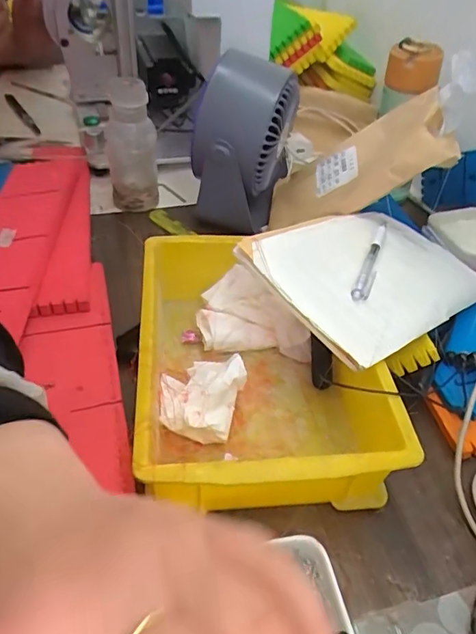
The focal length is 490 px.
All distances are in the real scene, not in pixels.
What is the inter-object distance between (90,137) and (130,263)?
0.767 feet

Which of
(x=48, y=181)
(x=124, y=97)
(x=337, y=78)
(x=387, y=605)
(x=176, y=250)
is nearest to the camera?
(x=387, y=605)

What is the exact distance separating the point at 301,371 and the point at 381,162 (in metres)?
0.222

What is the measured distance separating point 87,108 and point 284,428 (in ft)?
2.137

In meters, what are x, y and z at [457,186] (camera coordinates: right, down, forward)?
(0.263, -0.157, 0.586)

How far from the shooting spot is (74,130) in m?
0.675

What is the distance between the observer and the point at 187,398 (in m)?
0.365

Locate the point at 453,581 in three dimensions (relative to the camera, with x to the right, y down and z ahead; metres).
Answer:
(0.141, 0.174, 0.320)

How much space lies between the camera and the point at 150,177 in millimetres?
584

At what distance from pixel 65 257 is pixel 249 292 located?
190 mm

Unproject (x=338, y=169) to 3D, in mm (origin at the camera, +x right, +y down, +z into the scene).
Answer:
(113, -166, 550)

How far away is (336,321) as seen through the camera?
0.379 metres

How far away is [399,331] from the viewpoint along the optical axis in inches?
14.95

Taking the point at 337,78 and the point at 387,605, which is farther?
the point at 337,78

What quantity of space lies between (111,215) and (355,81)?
0.441 meters

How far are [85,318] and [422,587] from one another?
1.119 ft

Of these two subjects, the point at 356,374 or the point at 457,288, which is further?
the point at 457,288

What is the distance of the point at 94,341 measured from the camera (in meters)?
0.427

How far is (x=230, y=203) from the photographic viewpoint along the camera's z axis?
0.585 metres

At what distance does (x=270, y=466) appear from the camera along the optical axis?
0.957ft

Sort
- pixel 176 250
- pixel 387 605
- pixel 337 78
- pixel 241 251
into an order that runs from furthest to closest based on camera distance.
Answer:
pixel 337 78
pixel 176 250
pixel 241 251
pixel 387 605

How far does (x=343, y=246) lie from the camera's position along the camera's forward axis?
43.5 cm

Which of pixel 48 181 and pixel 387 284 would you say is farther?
pixel 48 181
